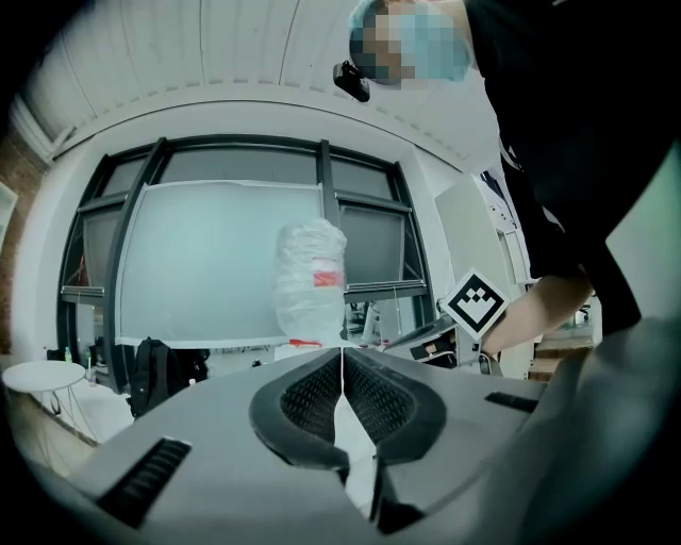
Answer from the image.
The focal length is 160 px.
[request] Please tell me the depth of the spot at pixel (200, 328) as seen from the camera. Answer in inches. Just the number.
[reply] 35.9
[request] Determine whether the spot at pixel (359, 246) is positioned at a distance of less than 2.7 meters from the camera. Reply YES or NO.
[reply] YES
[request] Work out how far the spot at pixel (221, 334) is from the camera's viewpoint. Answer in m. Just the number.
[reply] 0.961
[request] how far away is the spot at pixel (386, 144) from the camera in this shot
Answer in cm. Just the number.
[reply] 173.1
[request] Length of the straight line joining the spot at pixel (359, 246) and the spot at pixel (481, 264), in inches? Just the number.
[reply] 46.1
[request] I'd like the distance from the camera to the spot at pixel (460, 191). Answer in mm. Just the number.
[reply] 1334
